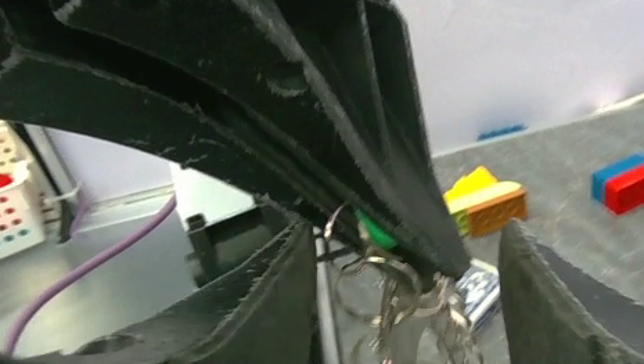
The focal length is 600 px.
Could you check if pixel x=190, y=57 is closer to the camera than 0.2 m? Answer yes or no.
Yes
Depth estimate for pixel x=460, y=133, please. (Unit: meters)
About 0.797 m
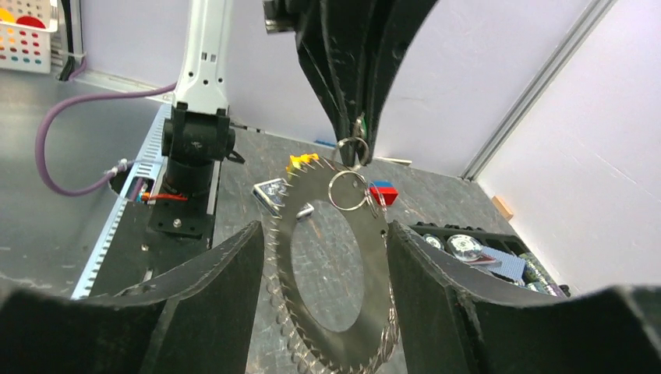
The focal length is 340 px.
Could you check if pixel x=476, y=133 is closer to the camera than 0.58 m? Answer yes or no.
No
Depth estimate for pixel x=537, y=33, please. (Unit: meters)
About 0.780 m
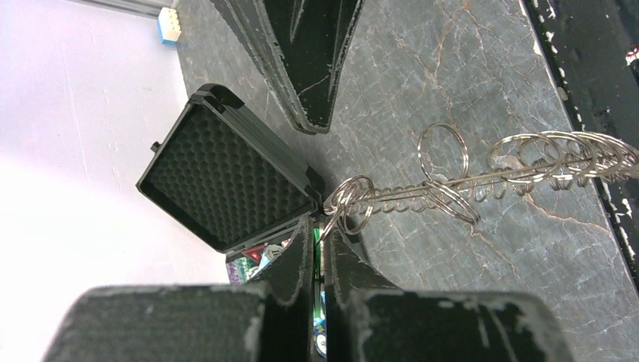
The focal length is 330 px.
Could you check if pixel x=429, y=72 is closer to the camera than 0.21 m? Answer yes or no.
No
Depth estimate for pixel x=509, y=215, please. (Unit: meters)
About 0.317 m
